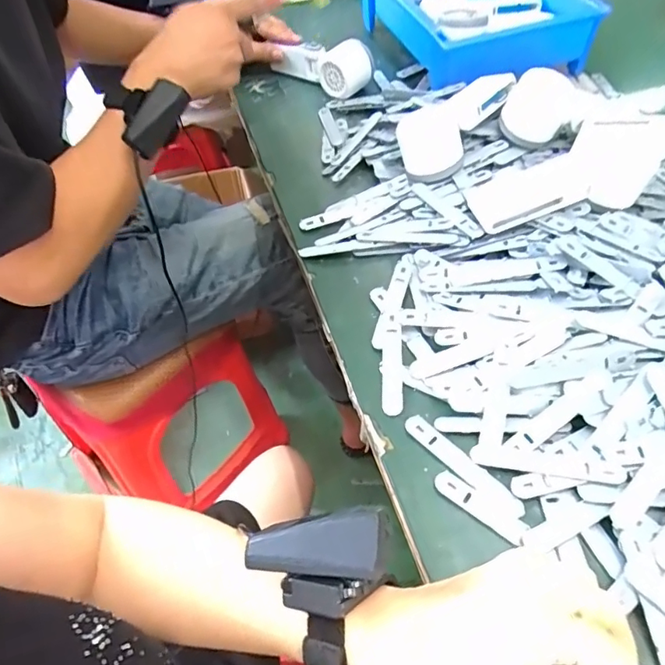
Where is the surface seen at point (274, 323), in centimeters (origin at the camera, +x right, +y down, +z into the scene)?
(-15.1, -2.3, 134.4)

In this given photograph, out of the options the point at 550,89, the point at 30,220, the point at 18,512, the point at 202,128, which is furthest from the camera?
the point at 202,128

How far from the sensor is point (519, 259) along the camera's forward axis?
455 mm

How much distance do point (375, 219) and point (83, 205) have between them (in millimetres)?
273

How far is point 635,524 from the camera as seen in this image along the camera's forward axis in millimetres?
316

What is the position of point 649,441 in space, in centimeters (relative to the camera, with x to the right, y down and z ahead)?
(20.9, 7.2, 34.0)

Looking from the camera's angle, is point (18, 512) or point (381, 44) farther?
point (381, 44)

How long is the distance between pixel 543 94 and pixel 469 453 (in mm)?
380

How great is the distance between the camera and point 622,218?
46.0cm

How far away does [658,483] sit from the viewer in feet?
1.072

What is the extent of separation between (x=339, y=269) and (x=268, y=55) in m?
0.422

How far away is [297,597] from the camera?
0.243 m

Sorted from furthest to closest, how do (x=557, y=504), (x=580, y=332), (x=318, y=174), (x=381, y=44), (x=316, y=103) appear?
(x=381, y=44)
(x=316, y=103)
(x=318, y=174)
(x=580, y=332)
(x=557, y=504)

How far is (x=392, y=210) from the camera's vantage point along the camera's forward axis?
0.516 meters

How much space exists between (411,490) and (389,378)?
0.089 meters

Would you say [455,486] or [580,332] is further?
[580,332]

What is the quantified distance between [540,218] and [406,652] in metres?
0.371

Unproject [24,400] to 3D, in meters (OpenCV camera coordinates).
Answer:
(-0.430, 0.095, 0.719)

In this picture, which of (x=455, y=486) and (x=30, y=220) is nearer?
(x=455, y=486)

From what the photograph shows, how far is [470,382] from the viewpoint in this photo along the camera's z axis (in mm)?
384

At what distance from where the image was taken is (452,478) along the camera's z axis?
0.351 metres

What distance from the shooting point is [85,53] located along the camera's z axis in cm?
80.7

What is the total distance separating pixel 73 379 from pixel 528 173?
616 millimetres
